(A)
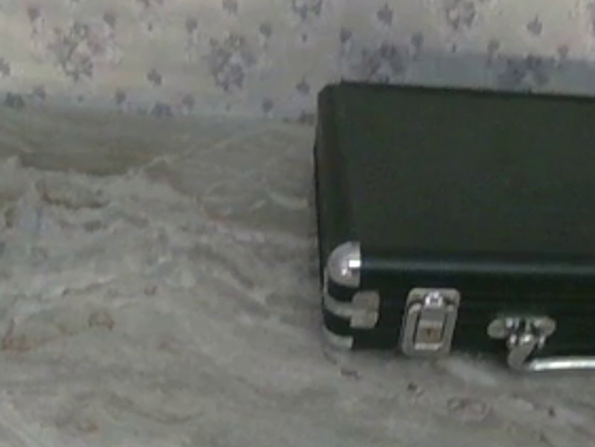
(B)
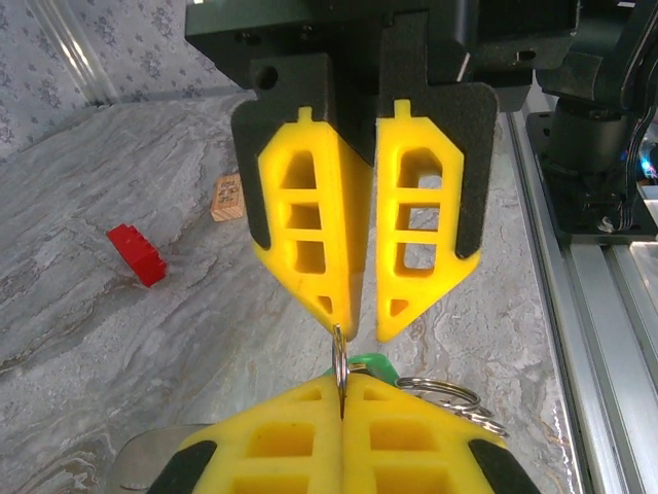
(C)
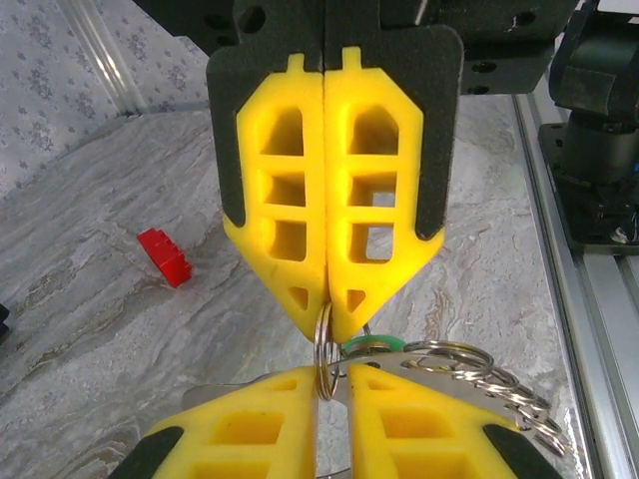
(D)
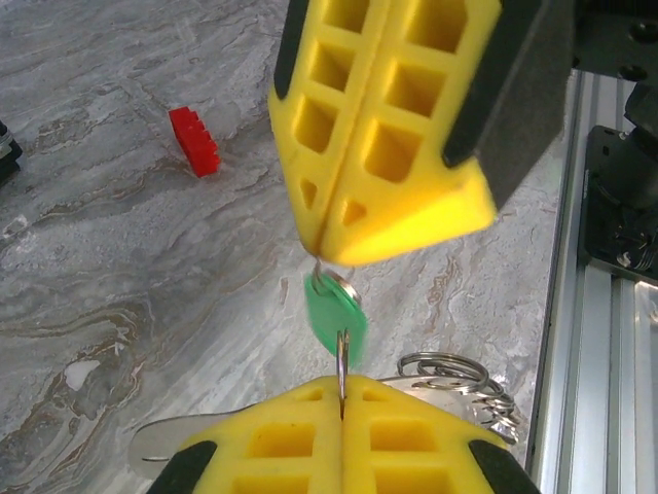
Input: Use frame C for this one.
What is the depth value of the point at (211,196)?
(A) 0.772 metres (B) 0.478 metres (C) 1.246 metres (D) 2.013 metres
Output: B
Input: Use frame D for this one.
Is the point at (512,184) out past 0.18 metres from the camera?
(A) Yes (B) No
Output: B
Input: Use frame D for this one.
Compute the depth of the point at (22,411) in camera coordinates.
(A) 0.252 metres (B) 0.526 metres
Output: A
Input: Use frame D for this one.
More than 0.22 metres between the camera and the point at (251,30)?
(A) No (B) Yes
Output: B
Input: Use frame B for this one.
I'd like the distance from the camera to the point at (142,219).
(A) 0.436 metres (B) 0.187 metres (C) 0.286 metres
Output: A
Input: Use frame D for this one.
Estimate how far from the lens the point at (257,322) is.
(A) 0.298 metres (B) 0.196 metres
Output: A
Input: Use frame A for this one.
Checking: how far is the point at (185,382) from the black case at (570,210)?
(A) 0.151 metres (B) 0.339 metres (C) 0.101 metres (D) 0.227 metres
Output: D
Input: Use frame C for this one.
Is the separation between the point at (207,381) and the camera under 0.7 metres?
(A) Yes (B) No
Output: A
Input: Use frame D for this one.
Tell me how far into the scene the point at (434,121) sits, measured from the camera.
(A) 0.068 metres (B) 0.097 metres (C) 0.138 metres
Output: A
